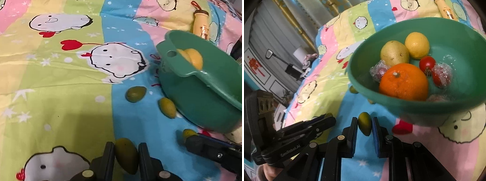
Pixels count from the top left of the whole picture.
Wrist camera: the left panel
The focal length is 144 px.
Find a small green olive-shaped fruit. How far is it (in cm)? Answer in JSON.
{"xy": [127, 159], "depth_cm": 11.1}
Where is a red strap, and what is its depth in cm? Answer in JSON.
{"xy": [195, 4], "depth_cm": 42.3}
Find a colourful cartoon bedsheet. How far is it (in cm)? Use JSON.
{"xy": [34, 75], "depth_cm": 15.9}
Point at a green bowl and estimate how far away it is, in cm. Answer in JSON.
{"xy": [210, 107], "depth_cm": 14.2}
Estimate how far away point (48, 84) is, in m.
0.158
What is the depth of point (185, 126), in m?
0.182
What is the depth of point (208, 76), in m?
0.281
